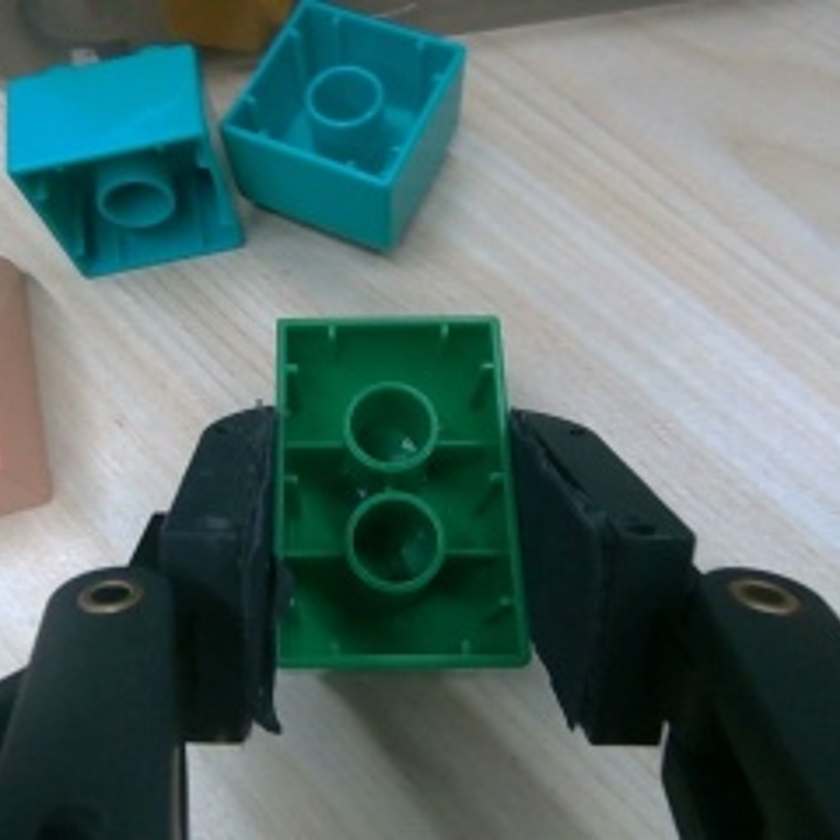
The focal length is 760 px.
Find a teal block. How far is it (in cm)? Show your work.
Position in the image: (113, 166)
Edges: (96, 63), (139, 268)
Apparent size = √((139 - 96)² + (268 - 63)²) = 209 px
True size ≈ 3.6 cm
Depth = focal length × true size / apparent size = 760 × 3.6 / 209 = 13.1 cm
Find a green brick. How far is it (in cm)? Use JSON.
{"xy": [397, 544], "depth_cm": 9.2}
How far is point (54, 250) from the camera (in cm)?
14.9
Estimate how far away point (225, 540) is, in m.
0.07
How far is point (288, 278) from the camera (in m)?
0.14
